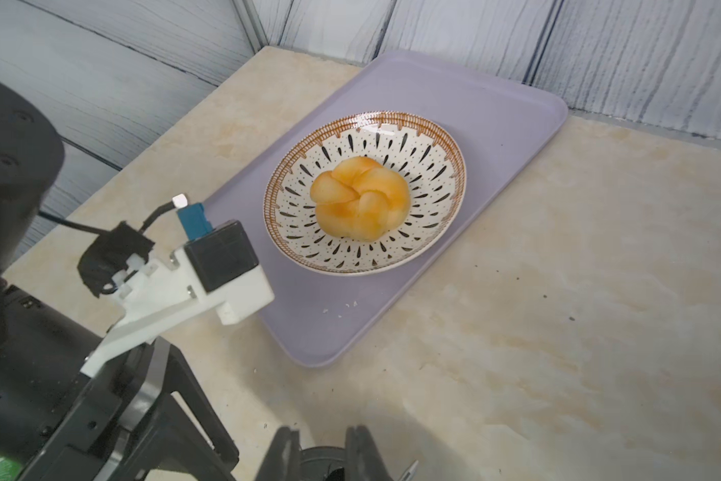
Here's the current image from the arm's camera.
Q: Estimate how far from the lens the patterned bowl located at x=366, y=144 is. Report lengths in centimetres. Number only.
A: 39.1
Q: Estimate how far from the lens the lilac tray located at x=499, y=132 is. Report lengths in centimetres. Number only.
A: 36.3
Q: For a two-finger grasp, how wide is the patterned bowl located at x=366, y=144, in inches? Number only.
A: 7.6
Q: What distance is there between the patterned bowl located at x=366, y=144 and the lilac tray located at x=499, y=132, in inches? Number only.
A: 5.5
